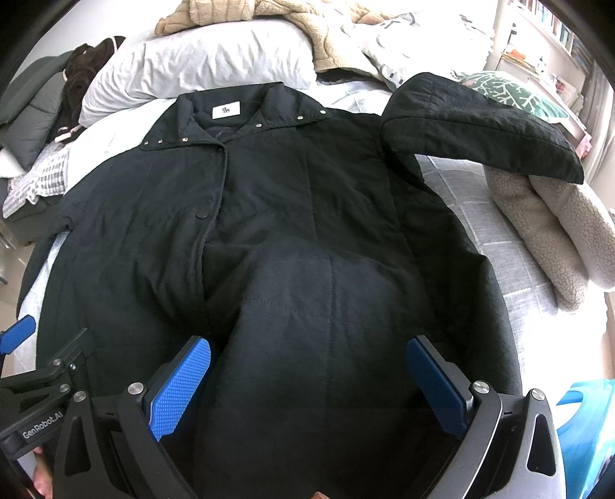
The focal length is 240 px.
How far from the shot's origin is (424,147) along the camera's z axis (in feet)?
0.72

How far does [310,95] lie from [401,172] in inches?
11.88

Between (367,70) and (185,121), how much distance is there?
447mm

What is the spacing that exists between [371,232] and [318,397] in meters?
0.17

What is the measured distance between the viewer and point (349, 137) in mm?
329

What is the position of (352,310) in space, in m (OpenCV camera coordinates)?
(0.031, 0.031, 0.163)

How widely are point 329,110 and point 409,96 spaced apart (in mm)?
175

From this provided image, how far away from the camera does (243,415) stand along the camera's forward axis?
110 millimetres

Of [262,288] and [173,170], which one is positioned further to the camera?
[173,170]

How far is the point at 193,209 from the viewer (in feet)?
0.79

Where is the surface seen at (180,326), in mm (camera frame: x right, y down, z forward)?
(-108, 51, 175)

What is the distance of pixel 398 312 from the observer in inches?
6.83

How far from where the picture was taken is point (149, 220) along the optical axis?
23.8 cm

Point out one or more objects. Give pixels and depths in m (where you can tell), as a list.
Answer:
- fleece blanket [557, 230]
- bed [499, 245]: 0.219 m

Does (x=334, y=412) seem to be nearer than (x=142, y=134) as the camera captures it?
Yes

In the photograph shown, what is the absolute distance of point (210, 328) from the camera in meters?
0.17

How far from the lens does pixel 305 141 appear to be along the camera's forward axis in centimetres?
32.4

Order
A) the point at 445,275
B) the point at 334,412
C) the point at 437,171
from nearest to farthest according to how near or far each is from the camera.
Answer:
the point at 334,412
the point at 445,275
the point at 437,171
